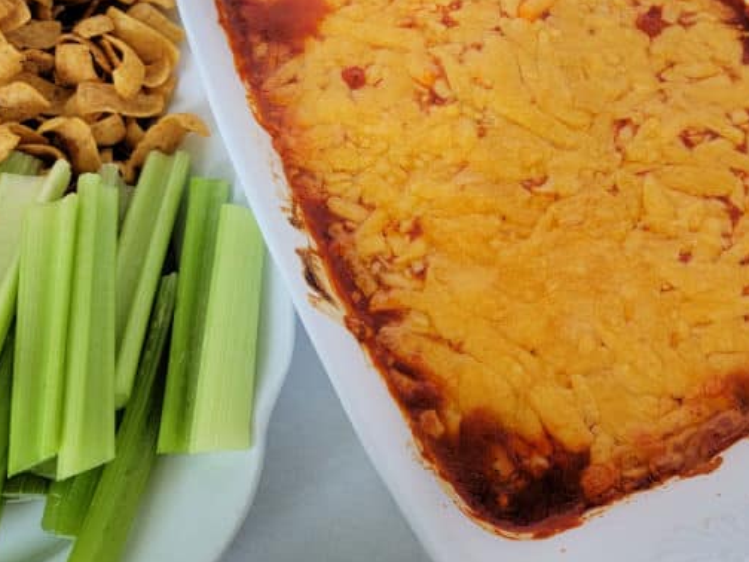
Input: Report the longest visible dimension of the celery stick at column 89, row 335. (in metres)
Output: About 0.092 metres.
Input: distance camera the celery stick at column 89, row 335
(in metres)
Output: About 0.402 metres.
